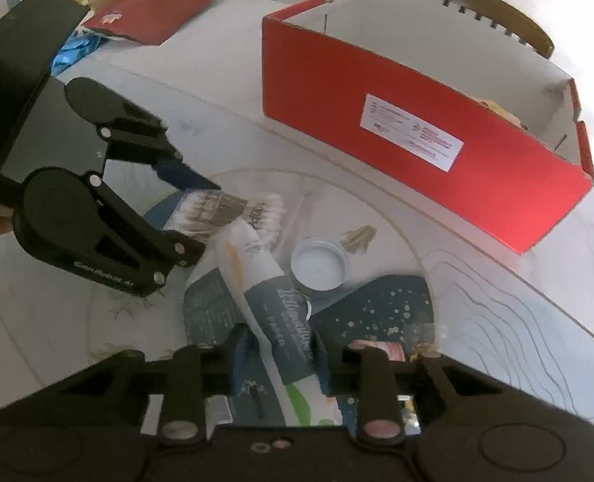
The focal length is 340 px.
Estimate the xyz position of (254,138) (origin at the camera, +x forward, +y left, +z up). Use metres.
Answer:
(0.305, 0.038, 0.095)

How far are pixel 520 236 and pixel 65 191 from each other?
12.40 inches

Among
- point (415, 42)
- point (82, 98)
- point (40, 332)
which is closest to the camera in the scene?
point (82, 98)

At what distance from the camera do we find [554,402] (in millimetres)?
190

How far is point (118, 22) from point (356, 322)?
1.761 feet

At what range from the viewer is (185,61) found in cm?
38.2

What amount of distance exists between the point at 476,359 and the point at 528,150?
14.9cm

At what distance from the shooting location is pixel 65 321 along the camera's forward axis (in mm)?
203

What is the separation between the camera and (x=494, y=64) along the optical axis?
0.32 m

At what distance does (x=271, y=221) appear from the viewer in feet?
0.78

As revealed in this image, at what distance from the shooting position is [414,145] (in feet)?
0.81

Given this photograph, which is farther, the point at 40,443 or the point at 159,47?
the point at 159,47

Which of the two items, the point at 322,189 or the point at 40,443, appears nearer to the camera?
the point at 40,443

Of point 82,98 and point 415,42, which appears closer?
point 82,98

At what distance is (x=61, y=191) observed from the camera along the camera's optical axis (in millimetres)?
133

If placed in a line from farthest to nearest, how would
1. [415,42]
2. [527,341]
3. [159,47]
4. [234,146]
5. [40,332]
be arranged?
[159,47] > [415,42] > [234,146] > [527,341] > [40,332]

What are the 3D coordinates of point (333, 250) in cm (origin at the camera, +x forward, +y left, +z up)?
(24.1, -2.5, -0.7)

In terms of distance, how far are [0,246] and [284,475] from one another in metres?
0.33

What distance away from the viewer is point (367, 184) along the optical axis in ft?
0.93

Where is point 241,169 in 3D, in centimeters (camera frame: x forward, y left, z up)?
(28.4, 4.7, 6.1)

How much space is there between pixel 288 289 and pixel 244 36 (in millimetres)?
430

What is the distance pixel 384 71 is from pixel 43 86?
21.4 centimetres

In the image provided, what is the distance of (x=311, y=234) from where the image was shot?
0.25 meters
